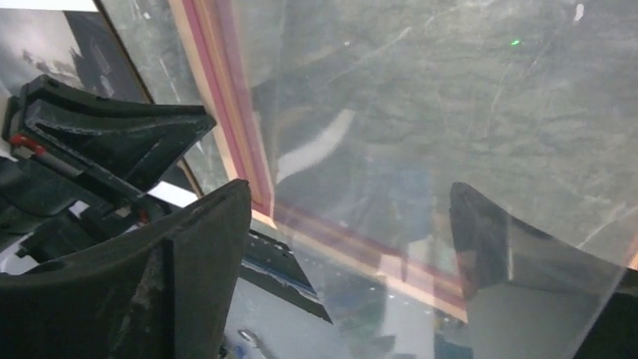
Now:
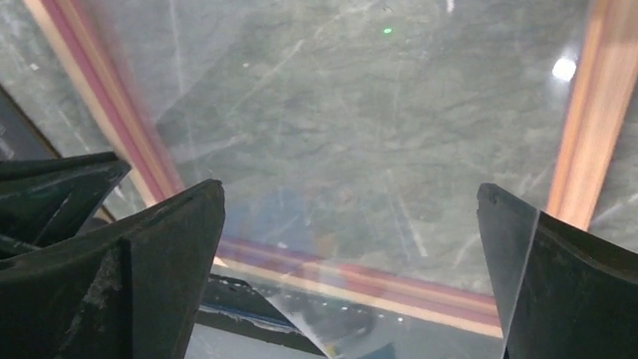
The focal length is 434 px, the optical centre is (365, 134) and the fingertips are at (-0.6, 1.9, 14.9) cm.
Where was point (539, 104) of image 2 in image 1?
out of view
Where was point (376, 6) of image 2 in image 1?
[497, 4]
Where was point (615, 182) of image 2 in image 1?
out of view
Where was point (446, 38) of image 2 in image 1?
[565, 47]
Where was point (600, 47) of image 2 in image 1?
out of view
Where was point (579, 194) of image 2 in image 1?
out of view
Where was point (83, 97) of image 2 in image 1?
[185, 50]
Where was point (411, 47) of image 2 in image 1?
[524, 51]
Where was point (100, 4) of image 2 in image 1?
out of view
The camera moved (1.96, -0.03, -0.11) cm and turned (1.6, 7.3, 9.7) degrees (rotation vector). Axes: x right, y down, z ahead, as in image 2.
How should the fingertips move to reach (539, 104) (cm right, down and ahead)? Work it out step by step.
In image 1: out of view, so can't triangulate
Depth ≈ 21.5 cm
Right of the camera = (x - centre x) * depth / focal length = (539 - 365) * 21.5 / 434 = 8.6 cm
Down from the camera = (y - centre y) * depth / focal length = (104 - 134) * 21.5 / 434 = -1.5 cm
Offset = (right, down, depth) - fingertips = (8.6, -1.5, 21.5) - (-0.6, 1.9, 14.9) = (9.2, -3.4, 6.6) cm
Would closing now pinch that exact spot? no
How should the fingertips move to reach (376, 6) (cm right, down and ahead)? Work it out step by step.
In image 1: (497, 4)
Lens distortion: small
With the camera's turn undone = (497, 4) rotated by (-1.6, -7.3, -9.7) degrees = (416, 5)
Shift in x = 416 - 376 = 40 px
Pixels from centre = 416 - 365 = 51 px
Depth = (focal length * move right - pixels from centre * move ahead) / shift = (434 * 1.96 - 51 * (-0.11)) / 40 = (850.64 - (-5.61)) / 40 = 856.25 / 40 = 21.4 cm
Right of the camera = (x - centre x) * depth / focal length = (376 - 365) * 21.4 / 434 = 0.5 cm
Down from the camera = (y - centre y) * depth / focal length = (6 - 134) * 21.4 / 434 = -6.3 cm
Offset = (right, down, depth) - fingertips = (0.5, -6.3, 21.4) - (-0.6, 1.9, 14.9) = (1.1, -8.2, 6.5) cm
Would closing now pinch that exact spot? no
